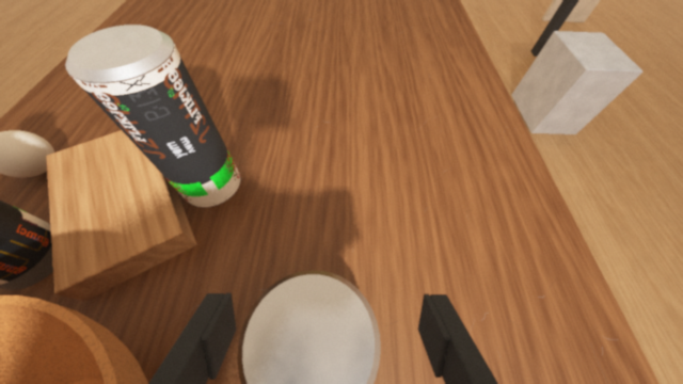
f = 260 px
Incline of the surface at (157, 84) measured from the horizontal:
90 deg
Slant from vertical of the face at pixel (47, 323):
18 deg
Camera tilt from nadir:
33 deg
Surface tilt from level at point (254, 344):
0 deg
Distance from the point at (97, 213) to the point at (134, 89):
13 cm
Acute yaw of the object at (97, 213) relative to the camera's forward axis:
35 deg
